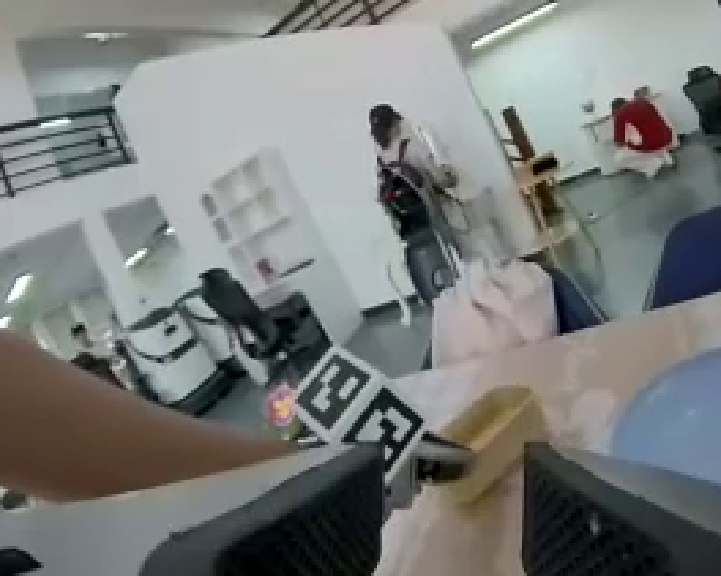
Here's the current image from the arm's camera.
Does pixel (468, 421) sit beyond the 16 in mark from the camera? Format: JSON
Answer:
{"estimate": true}
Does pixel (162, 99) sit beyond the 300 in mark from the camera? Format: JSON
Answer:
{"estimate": false}
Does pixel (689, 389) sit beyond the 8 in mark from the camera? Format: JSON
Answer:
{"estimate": true}
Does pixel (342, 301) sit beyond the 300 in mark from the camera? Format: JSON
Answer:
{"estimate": false}
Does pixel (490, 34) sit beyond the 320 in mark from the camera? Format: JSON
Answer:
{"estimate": false}
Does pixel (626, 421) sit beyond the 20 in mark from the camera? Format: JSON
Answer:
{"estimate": false}
